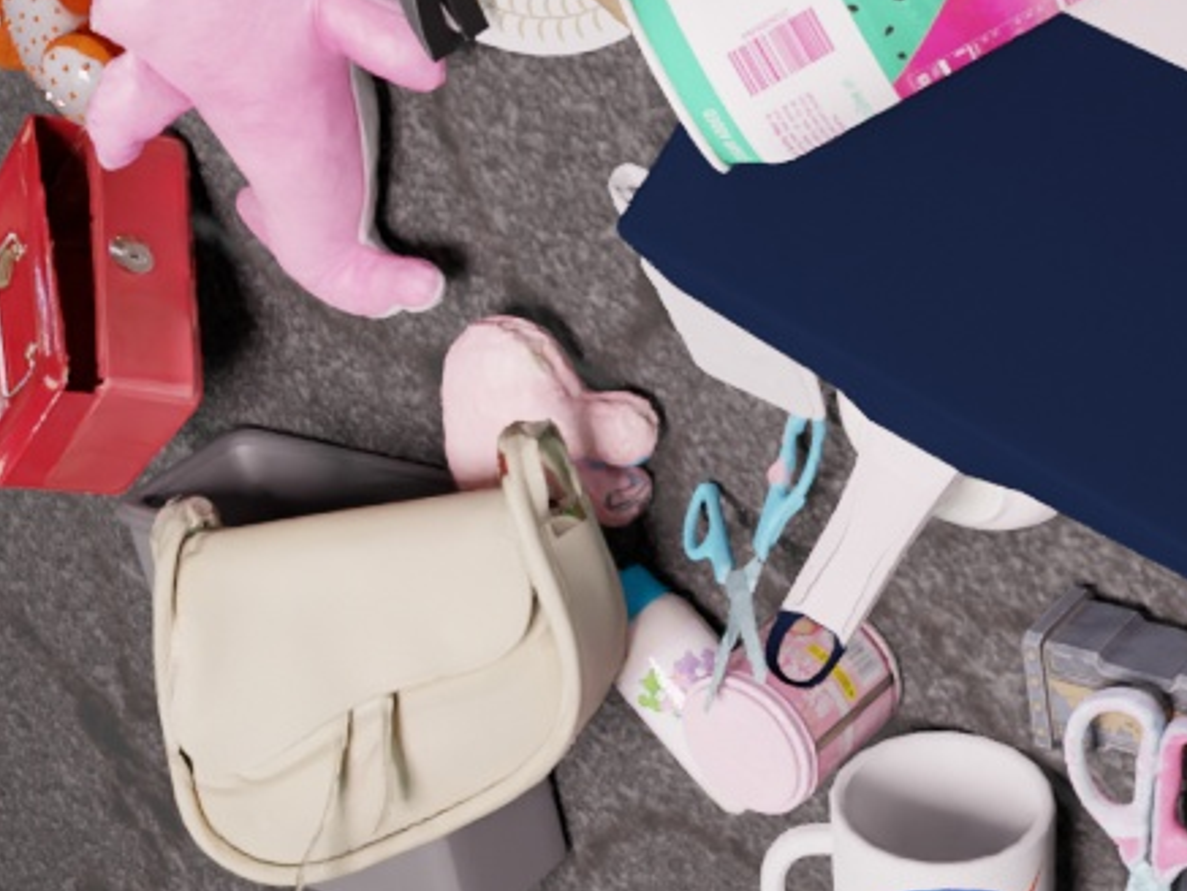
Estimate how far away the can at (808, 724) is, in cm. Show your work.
Edge pixels: (706, 794), (874, 630)
Physical size ≈ 10.1 cm
Size in the image = sqrt((874 - 706)^2 + (794 - 630)^2) = 235 px
Focal length ≈ 2490 px
Depth = focal length * physical size / size in the image = 2490 * 10.1 / 235 = 107.0 cm
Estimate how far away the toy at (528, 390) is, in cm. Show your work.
Edge pixels: (442, 421), (661, 421)
Physical size ≈ 9.8 cm
Size in the image = 661 - 442 = 219 px
Depth = focal length * physical size / size in the image = 2490 * 9.8 / 219 = 111.4 cm
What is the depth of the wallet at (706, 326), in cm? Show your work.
Edge pixels: (610, 174), (813, 419)
Physical size ≈ 12.7 cm
Size in the image = sqrt((813 - 610)^2 + (419 - 174)^2) = 318 px
Depth = focal length * physical size / size in the image = 2490 * 12.7 / 318 = 99.4 cm
